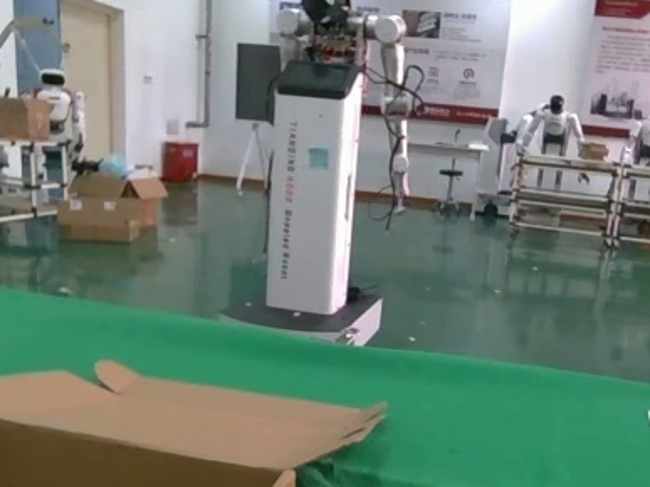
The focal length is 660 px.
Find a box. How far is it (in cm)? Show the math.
Pixel: (19, 120)
Edges: (15, 138), (17, 98)
Size in pixels = √((17 − 15)² + (138 − 98)²) = 40 px
True size ≈ 28.8 cm
Depth = focal length × true size / size in pixels = 660 × 28.8 / 40 = 475.2 cm
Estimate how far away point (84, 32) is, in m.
5.798
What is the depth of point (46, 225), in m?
5.156
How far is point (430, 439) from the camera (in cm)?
60.8
